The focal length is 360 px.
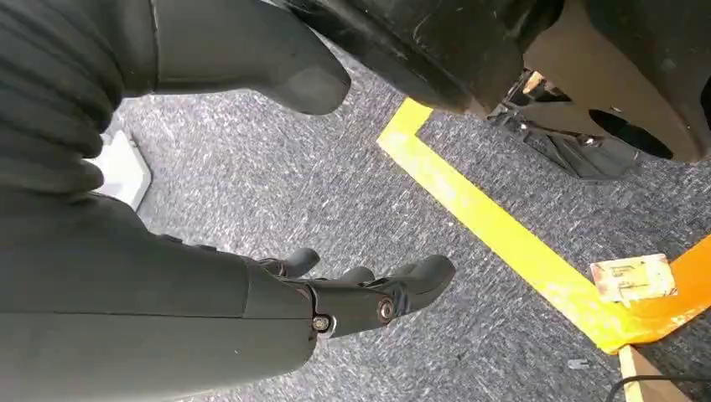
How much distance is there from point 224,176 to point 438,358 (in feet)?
2.337

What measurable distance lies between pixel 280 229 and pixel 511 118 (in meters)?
0.560

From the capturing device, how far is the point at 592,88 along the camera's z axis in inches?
6.70

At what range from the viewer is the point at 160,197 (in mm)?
1178

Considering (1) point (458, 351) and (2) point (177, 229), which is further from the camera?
(2) point (177, 229)

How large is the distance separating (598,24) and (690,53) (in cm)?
3.7

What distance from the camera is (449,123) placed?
652 mm

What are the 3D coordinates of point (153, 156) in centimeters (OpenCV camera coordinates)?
(-67.6, -15.9, 120.4)

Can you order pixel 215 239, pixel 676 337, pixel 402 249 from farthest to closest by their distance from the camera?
pixel 215 239 > pixel 402 249 > pixel 676 337

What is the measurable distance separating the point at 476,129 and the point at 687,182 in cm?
29.2

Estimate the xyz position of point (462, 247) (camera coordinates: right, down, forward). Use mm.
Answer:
(185, 77, 634)

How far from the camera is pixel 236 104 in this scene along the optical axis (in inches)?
38.54

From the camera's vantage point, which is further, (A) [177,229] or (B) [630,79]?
(A) [177,229]

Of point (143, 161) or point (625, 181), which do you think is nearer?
point (625, 181)

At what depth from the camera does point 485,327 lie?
1.999ft

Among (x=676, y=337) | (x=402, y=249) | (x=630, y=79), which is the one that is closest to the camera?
(x=630, y=79)

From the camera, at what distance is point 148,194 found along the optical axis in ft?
3.995

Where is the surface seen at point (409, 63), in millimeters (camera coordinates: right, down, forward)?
(14, -36, 92)

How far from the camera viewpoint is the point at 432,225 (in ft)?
2.182

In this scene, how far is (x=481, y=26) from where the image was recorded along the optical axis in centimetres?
8.7

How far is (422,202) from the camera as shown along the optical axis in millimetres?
677

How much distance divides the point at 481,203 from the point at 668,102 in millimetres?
495

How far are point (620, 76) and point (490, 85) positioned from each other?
7.1 centimetres
